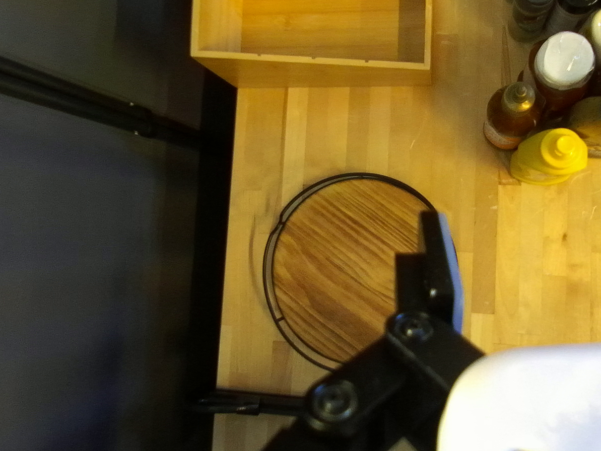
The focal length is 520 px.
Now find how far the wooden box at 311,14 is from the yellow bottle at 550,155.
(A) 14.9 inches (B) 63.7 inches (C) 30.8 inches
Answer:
A
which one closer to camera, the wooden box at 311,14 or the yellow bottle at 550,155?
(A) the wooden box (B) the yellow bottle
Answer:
B
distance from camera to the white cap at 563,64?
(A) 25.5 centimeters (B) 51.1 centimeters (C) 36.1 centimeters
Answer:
B
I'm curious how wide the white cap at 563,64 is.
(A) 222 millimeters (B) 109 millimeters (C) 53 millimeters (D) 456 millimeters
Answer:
C
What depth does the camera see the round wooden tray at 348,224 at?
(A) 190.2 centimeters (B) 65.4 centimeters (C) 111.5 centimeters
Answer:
B
